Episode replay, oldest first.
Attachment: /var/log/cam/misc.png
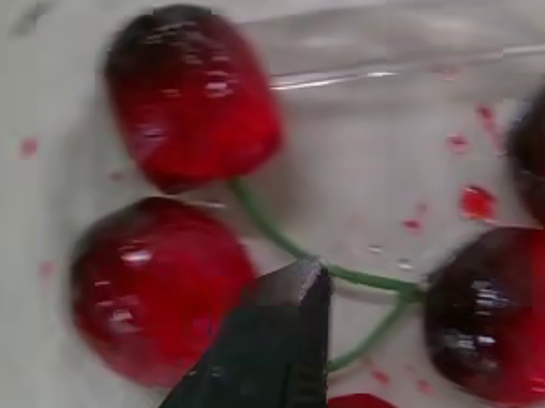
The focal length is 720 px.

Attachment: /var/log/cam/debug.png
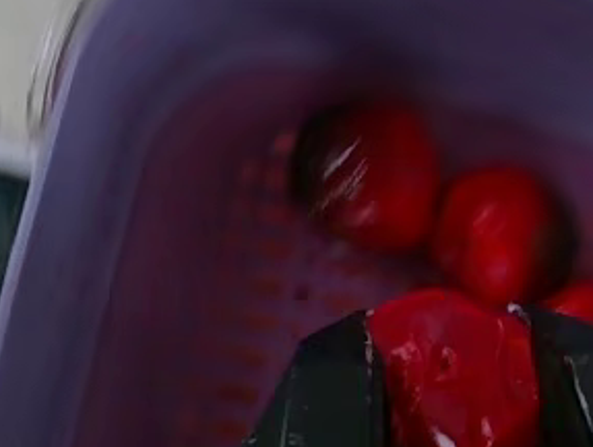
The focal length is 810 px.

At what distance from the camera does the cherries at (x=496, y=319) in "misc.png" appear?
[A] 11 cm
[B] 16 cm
[A]
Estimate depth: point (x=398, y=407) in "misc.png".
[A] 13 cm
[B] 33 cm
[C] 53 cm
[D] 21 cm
[A]
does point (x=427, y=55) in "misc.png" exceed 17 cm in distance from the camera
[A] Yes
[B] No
[B]
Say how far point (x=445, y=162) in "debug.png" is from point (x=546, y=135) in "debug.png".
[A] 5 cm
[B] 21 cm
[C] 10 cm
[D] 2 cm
[D]
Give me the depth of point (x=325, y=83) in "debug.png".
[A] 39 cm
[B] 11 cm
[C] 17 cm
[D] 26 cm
[C]
